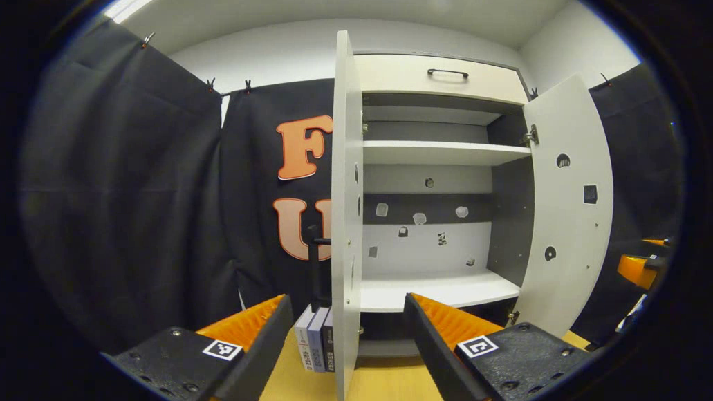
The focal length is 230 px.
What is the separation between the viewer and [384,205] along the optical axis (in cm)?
36.1

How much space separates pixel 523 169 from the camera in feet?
0.849

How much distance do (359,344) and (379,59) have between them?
510 mm

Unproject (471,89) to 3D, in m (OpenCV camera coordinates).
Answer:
(0.155, -0.163, 0.228)

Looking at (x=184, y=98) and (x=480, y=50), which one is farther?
(x=480, y=50)

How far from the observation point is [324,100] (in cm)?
46.5

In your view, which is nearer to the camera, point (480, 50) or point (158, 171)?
point (158, 171)

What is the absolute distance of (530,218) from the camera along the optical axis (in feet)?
0.804

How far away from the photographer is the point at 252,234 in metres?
0.483

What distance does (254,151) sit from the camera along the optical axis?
475 millimetres

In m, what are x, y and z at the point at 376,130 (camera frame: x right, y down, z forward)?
(0.034, -0.131, 0.347)

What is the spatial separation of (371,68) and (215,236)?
1.672 ft

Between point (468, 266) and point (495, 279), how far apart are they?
74mm

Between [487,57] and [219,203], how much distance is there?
90.9 centimetres

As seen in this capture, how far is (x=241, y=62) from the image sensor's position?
49.5 centimetres

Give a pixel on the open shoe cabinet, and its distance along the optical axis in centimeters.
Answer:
(438, 215), 36.1 centimeters

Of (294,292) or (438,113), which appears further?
(294,292)

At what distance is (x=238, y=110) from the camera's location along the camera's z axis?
1.573ft
